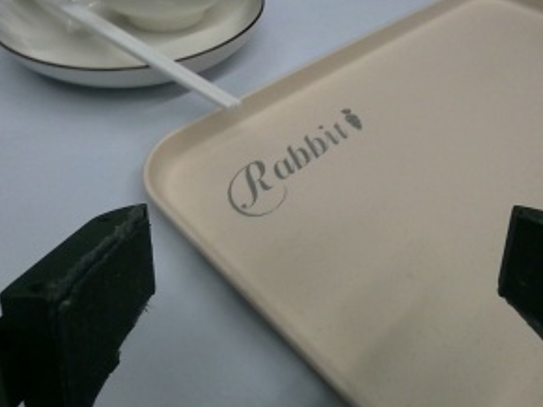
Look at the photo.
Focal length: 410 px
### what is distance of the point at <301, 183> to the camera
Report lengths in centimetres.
21.2 cm

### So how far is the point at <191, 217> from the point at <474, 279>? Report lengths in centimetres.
13.3 cm

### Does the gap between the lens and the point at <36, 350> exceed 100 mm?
nope

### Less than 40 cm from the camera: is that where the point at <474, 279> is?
yep

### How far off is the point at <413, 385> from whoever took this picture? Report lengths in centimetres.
14.8 cm

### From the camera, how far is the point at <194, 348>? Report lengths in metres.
0.158 m

